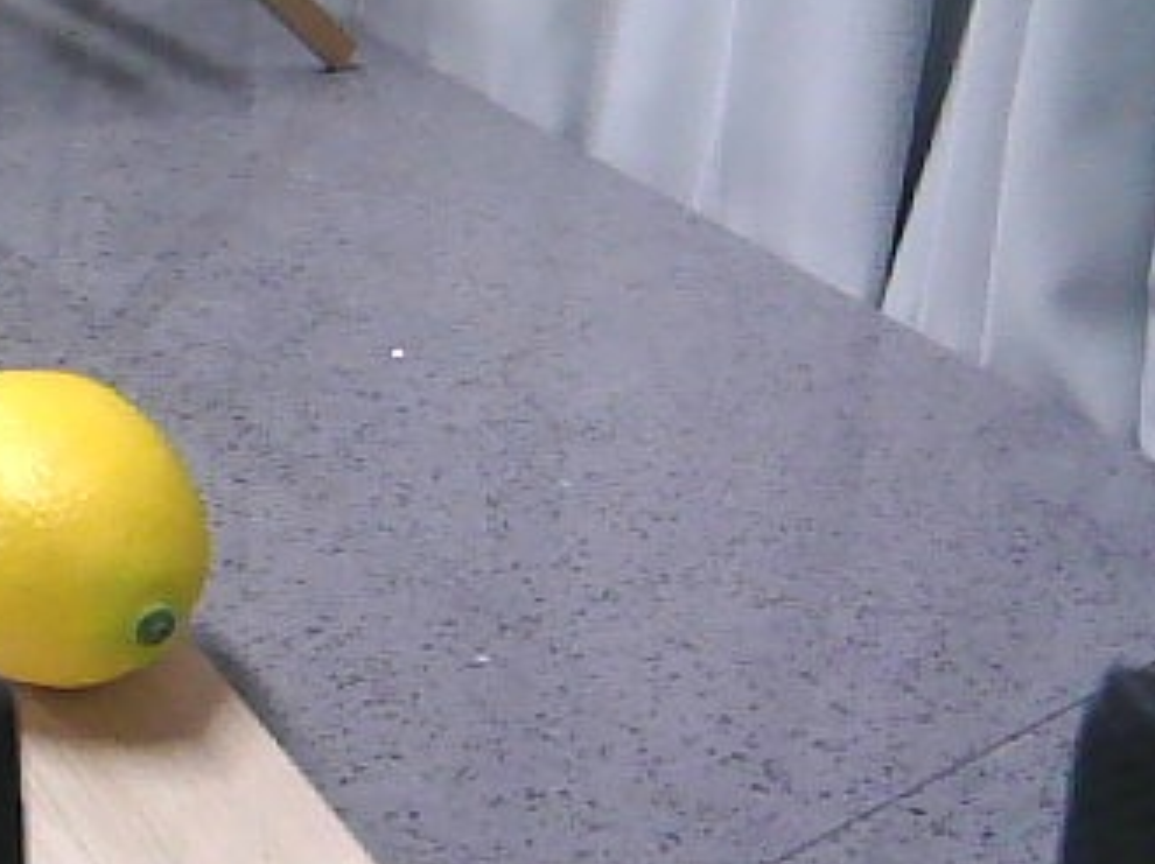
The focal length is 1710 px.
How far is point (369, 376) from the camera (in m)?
0.576
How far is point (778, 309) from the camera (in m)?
0.665
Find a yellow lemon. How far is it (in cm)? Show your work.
Location: (40, 512)
Edges: (38, 372), (38, 683)
Size in pixels = 683 - 372 = 311 px
Actual size ~ 6.9 cm
Distance from the camera = focal length * actual size / size in pixels = 1710 * 6.9 / 311 = 37.9 cm
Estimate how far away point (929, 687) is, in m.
0.460
